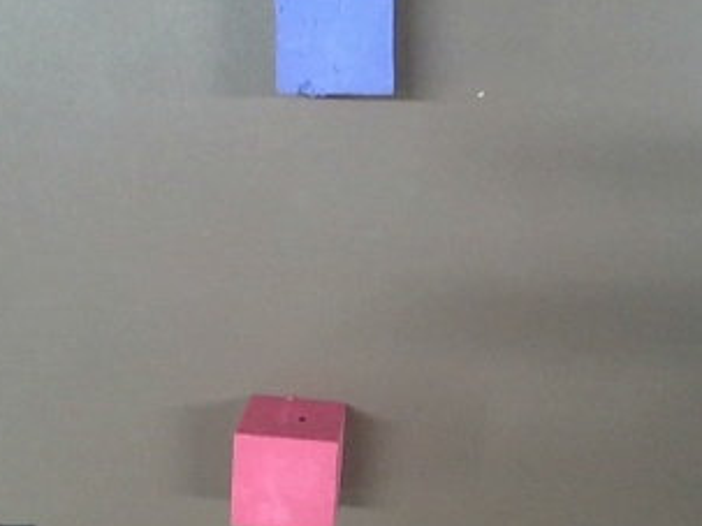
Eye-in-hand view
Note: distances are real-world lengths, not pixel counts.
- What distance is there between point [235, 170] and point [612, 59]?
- ~22.9 cm
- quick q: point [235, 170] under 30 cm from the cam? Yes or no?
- No
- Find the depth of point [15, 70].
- ~53.1 cm
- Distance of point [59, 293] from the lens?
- ~56.0 cm
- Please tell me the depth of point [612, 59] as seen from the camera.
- ~51.0 cm
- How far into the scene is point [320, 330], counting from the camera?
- ~55.6 cm
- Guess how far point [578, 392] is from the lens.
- ~55.5 cm
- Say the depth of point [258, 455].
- ~51.3 cm
